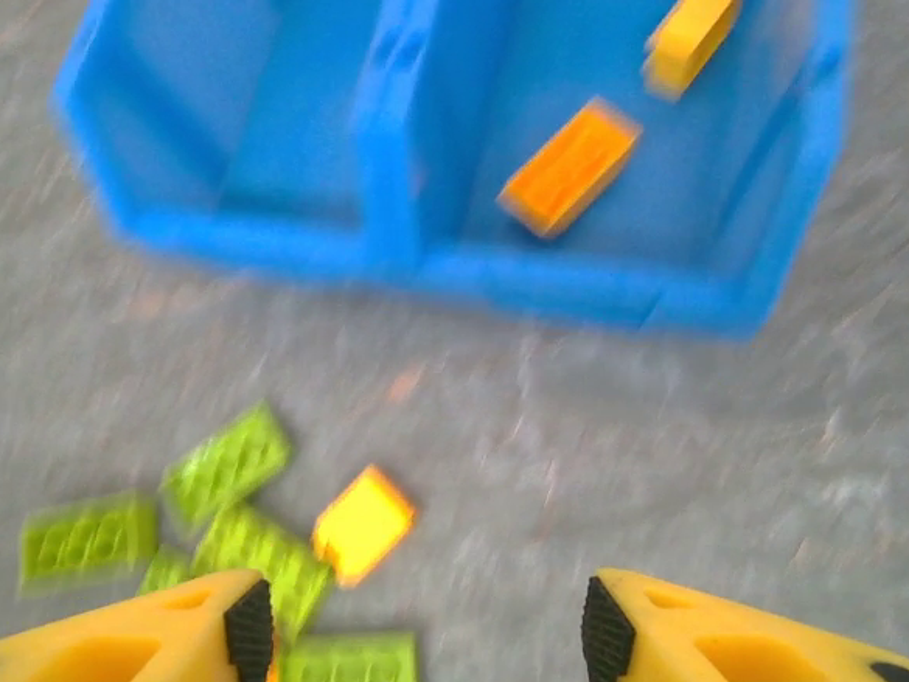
- The gripper must shift which way to line up with the green brick seen at [348, 676], left or right?
- Left.
- To line the hand up with the binned orange brick seen at [580, 162], how far left or right, and how far up or down?
- 7.5 cm right / 3.4 cm up.
- how far is the binned orange brick seen at [580, 162] in front of gripper along the direction its pointing
- 24.0 cm.
- Determine whether the stray orange brick seen at [369, 519] is within 41 cm of the end-effector fingertips. Reply YES or NO.
- YES.
- What distance separates the green brick seen at [348, 676] from the camera?
- 26.9 cm.
